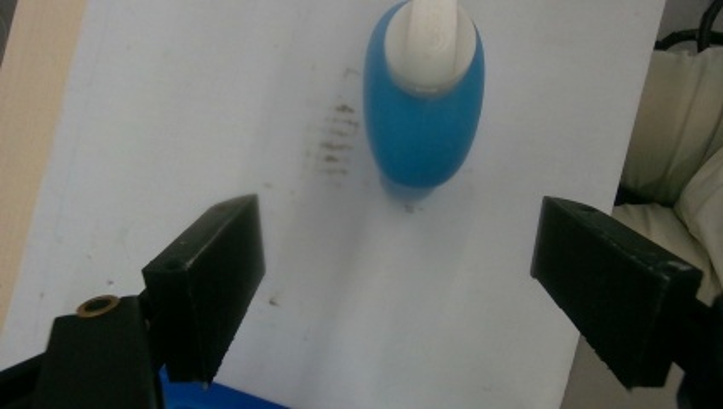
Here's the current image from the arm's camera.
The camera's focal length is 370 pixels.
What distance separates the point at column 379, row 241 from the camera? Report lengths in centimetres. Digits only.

31.9

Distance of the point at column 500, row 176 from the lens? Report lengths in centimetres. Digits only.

31.3

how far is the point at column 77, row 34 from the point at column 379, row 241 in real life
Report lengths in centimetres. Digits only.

34.4

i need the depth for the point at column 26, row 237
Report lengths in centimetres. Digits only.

35.0

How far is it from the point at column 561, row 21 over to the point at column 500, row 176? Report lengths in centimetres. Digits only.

14.2

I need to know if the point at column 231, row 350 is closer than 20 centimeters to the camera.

no

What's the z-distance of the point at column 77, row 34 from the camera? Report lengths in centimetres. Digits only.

34.7

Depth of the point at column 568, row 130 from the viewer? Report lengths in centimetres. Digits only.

31.0

